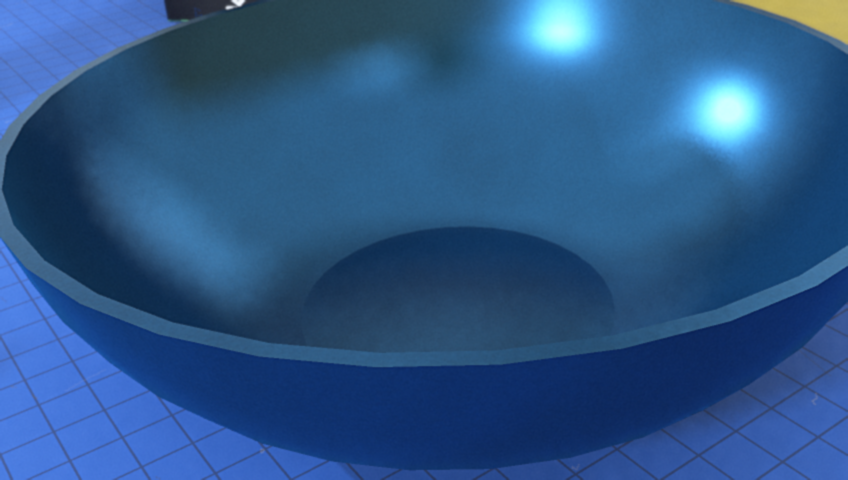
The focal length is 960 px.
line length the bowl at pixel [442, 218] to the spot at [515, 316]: 2.0 in.
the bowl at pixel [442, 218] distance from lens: 10.4 in.
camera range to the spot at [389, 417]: 5.2 in.
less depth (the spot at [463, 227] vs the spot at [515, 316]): The spot at [515, 316].
